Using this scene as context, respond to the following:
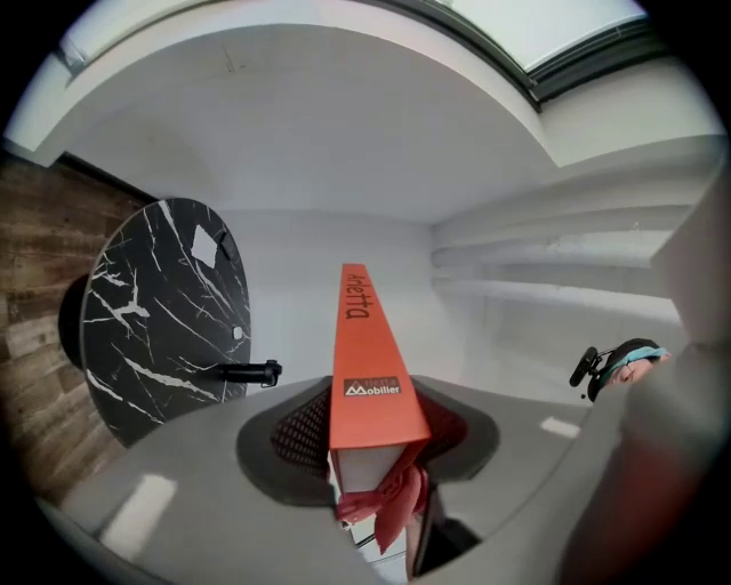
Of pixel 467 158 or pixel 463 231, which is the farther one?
pixel 463 231

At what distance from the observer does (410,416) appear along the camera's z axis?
79mm

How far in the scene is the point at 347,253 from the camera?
3.849 feet

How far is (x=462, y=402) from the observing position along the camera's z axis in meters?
0.067

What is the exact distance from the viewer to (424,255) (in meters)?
1.363

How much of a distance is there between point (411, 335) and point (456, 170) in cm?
116.8

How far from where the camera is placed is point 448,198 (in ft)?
2.801

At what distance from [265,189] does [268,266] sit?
47.3 centimetres

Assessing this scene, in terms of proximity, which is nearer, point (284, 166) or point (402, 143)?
point (402, 143)

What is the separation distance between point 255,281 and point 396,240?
41.09 inches

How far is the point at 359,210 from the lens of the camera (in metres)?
1.108

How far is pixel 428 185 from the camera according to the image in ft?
2.436

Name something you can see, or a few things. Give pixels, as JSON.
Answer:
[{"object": "table", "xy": [160, 307]}]

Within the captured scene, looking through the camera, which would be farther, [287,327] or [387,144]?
[287,327]

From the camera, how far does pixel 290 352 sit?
1.084m

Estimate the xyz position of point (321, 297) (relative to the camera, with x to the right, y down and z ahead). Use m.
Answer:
(-0.289, 0.029, 1.133)

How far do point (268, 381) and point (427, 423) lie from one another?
66.1cm

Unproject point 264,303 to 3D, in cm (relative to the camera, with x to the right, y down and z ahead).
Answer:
(-64.5, 6.4, 101.8)
